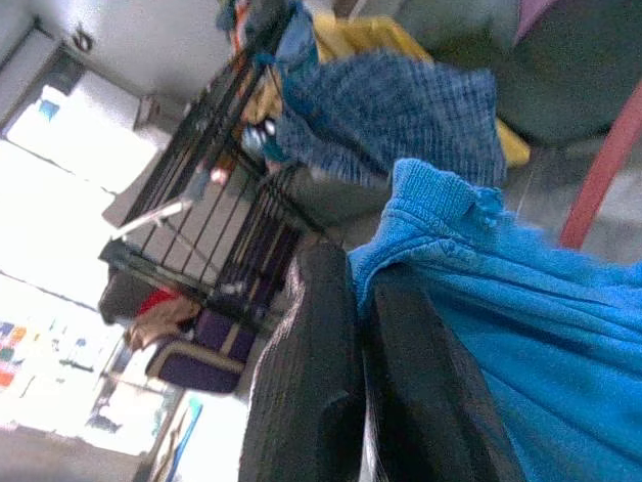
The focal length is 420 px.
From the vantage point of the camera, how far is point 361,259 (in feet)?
0.27

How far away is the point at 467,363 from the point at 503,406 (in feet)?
0.13

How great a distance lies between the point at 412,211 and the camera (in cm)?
8.9

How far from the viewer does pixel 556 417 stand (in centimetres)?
9.1

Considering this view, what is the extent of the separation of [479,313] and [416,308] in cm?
3.4

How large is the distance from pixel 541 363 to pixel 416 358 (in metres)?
0.05

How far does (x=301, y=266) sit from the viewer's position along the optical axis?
0.266 ft

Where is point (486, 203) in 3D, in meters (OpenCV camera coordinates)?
(0.039, -0.009, 0.099)

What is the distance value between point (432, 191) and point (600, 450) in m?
0.07

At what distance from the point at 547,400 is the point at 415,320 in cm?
4.9

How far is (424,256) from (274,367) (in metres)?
0.04

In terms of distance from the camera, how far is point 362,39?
79.8cm

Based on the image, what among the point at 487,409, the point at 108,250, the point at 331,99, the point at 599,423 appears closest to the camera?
the point at 487,409

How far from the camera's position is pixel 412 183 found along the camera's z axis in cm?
9.2

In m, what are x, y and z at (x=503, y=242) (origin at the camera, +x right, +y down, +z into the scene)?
(0.044, 0.000, 0.099)

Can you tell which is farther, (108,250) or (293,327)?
(108,250)

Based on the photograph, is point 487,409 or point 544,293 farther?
point 544,293

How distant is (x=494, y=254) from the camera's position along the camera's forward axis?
98 millimetres

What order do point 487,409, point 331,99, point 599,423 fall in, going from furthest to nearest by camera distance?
1. point 331,99
2. point 599,423
3. point 487,409

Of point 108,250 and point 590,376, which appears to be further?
point 108,250

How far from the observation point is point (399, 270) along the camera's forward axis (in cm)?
8.0

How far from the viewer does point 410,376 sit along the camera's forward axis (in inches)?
2.43

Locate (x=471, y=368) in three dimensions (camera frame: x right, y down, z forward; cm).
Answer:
(2.4, 2.0, 6.4)
